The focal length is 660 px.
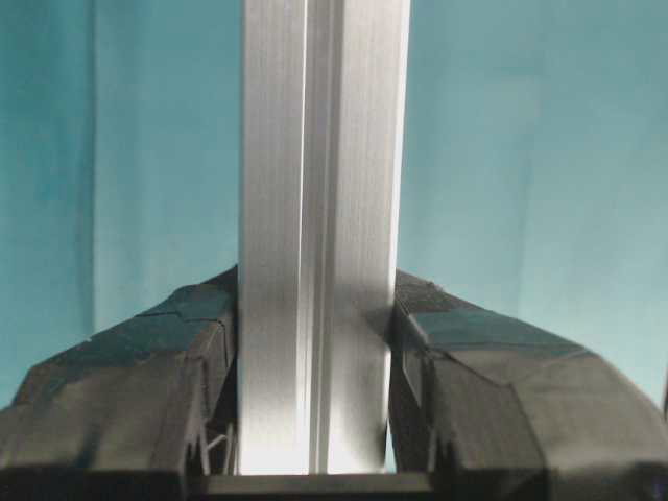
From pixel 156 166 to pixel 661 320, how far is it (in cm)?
42.8

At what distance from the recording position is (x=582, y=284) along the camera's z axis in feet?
1.779

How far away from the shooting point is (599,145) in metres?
0.521

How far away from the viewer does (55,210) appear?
0.517 meters

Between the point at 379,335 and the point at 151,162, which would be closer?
the point at 379,335

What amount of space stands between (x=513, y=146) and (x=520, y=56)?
2.68 inches

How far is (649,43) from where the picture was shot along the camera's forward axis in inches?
19.99

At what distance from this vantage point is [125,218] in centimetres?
51.9

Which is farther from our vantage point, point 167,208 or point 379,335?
point 167,208

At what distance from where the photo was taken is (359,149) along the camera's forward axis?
11.7 cm

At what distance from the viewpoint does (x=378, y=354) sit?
12.4 cm

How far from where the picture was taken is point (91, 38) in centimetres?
49.5

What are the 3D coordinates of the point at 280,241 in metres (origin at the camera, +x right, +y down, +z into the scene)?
(-0.007, -0.001, 0.119)

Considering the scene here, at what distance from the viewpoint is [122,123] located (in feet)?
1.660

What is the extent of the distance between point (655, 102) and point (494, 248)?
168 mm

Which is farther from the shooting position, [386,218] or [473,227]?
[473,227]

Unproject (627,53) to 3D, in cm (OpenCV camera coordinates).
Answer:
(23.5, -14.7, 50.9)

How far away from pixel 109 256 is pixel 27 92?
0.137 m

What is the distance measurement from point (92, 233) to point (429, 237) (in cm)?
26.6

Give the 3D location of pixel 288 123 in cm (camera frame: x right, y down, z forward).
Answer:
(-0.6, -2.1, 11.5)

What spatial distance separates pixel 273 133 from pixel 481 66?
0.431 metres
